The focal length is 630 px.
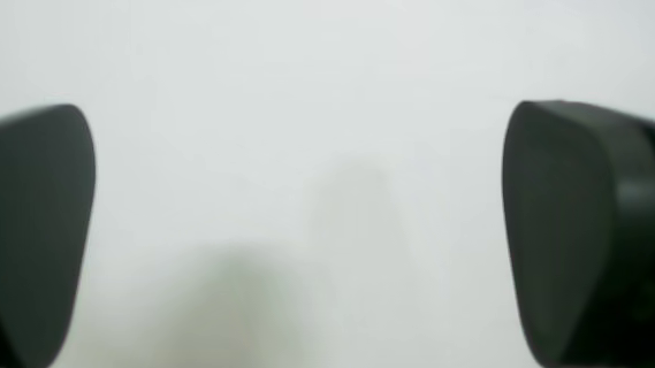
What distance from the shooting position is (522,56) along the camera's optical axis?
0.196 metres

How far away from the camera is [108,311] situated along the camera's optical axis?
205 mm

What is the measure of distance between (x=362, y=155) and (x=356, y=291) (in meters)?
0.043

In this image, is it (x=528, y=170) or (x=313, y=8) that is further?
(x=313, y=8)

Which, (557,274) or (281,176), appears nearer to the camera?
(557,274)

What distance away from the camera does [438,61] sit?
0.202 m

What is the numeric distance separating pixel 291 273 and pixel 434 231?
0.149 feet

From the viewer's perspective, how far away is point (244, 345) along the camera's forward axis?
191 mm

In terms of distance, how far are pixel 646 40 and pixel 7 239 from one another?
182 millimetres

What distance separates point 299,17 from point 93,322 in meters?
0.124

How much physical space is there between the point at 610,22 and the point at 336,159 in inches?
3.70

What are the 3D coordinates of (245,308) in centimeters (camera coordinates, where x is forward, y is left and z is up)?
(19.4, 2.5, -3.9)

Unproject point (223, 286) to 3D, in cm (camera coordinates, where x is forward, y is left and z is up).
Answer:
(19.8, 3.3, -3.3)

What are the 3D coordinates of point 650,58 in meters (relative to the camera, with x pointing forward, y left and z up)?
(0.187, -0.096, 0.037)

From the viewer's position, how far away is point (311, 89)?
0.210 metres

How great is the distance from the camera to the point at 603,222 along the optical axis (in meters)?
0.073

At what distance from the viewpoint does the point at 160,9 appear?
9.18 inches

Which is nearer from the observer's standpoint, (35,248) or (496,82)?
(35,248)

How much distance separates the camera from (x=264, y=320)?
7.56 inches

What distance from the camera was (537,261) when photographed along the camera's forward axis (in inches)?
3.57
